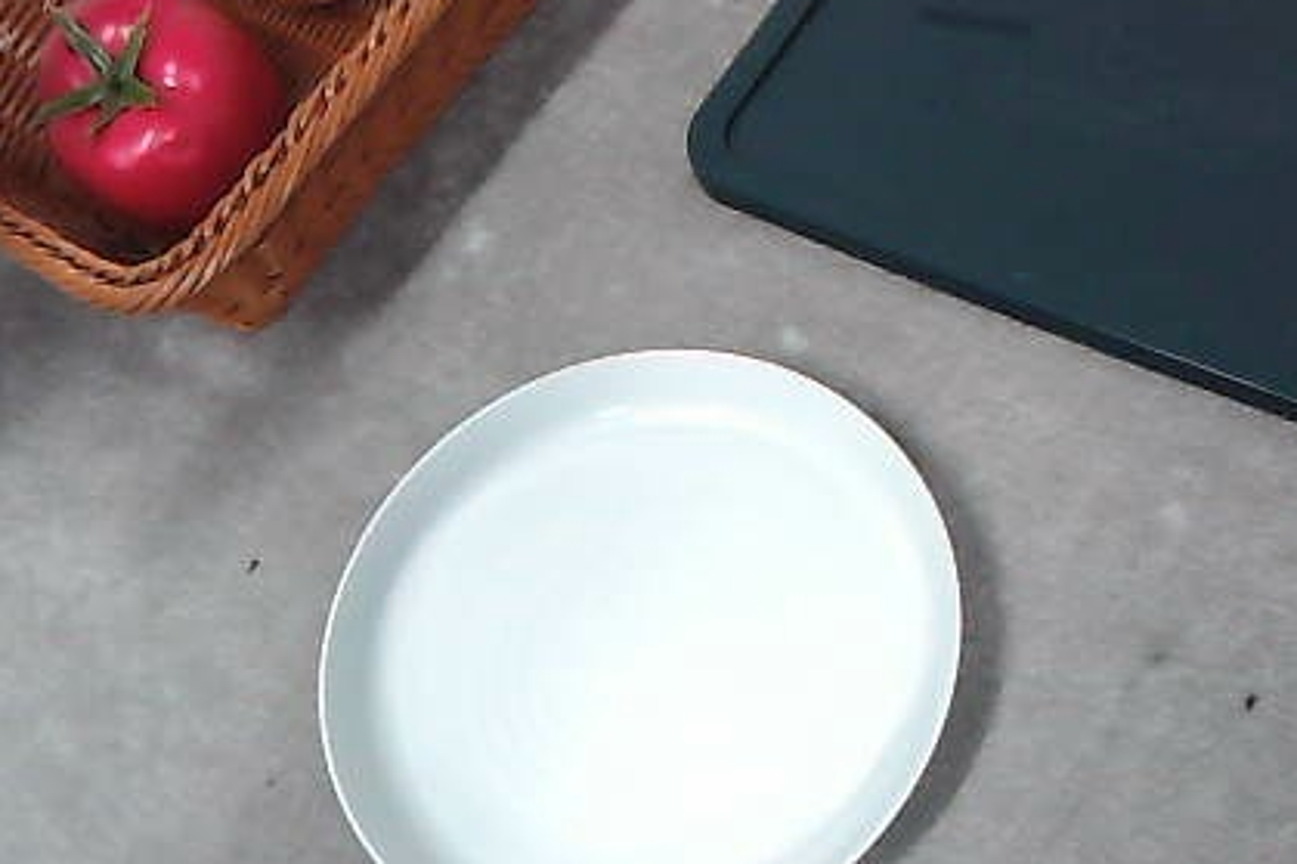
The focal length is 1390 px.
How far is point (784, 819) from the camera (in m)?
0.372
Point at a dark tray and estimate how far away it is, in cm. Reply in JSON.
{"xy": [1159, 162], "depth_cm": 41.5}
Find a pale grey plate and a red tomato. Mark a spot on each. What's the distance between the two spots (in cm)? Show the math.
Pale grey plate: at (642, 654), depth ≈ 40.4 cm
Red tomato: at (159, 91), depth ≈ 45.4 cm
Gap across the image ≈ 23.9 cm
Depth gap = 45.4 - 40.4 = 5.0 cm
Distance = sqrt(gap across the image^2 + depth gap^2) = sqrt(23.9^2 + 5.0^2) = 24.4 cm
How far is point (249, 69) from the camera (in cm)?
46.8
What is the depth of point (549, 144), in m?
0.496
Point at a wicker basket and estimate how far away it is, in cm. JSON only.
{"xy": [261, 227], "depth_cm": 44.1}
